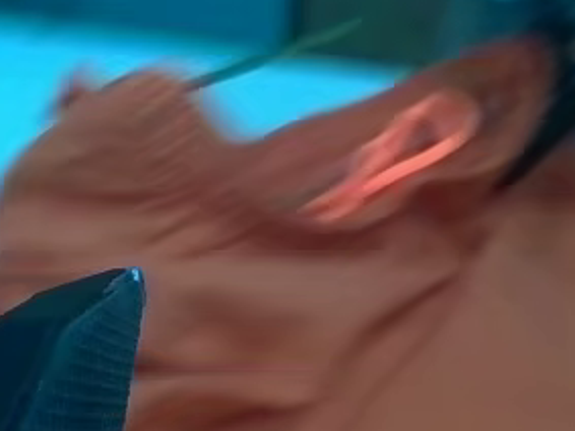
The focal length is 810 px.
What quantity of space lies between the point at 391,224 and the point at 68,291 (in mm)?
264

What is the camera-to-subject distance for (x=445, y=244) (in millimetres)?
363

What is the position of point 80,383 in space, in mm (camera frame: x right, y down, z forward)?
(-21, 17, 81)

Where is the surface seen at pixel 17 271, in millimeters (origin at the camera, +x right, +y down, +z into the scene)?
(-107, 22, 323)

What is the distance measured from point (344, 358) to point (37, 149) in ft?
0.497

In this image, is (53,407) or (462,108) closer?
(53,407)

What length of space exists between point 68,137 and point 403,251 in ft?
0.488

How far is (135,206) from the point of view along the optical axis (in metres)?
0.337

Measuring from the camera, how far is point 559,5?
1.091 ft

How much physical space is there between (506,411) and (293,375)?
82 millimetres

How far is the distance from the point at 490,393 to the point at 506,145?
0.347 ft

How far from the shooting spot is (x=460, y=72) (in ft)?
1.143

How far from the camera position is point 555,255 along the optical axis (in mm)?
367

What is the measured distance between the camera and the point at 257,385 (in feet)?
0.968

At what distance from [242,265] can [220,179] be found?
0.038 m

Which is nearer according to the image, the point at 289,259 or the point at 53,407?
the point at 53,407

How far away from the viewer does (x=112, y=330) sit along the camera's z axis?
0.094 meters

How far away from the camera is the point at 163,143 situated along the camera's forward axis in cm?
33.3

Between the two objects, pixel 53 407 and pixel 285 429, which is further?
pixel 285 429

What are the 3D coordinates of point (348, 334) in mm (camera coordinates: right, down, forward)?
(24, 46, 307)

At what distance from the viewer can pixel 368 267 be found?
338 mm
